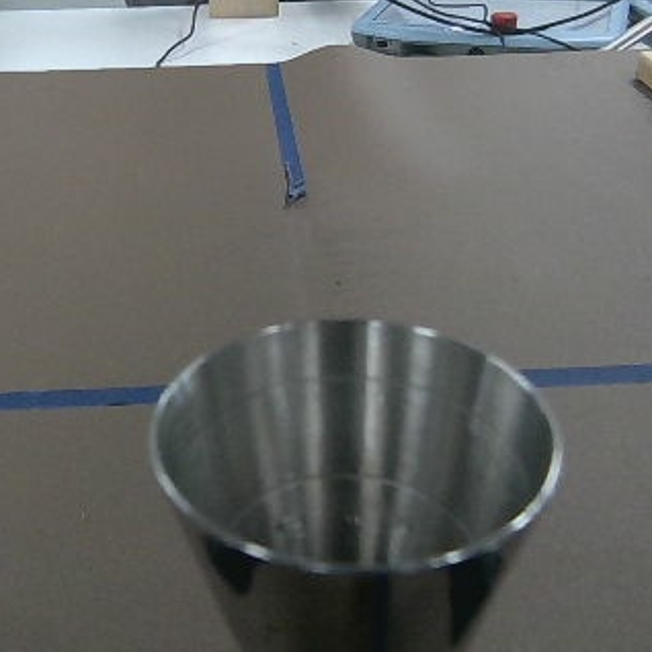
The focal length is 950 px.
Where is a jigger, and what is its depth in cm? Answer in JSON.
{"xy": [353, 470], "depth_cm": 15.3}
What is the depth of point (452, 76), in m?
0.644
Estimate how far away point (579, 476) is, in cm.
27.8
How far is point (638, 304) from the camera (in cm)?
36.5
